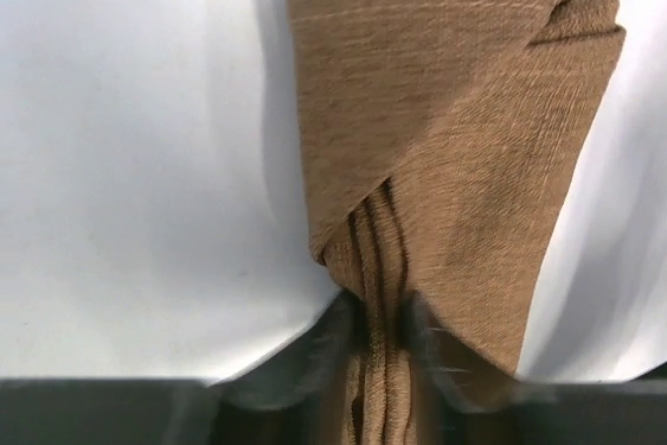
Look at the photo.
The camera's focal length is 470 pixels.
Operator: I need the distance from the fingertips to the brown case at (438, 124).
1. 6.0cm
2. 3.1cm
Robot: 1.
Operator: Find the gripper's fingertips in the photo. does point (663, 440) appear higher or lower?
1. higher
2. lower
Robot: 2.
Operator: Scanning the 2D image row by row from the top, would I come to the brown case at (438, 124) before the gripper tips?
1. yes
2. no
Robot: 1.
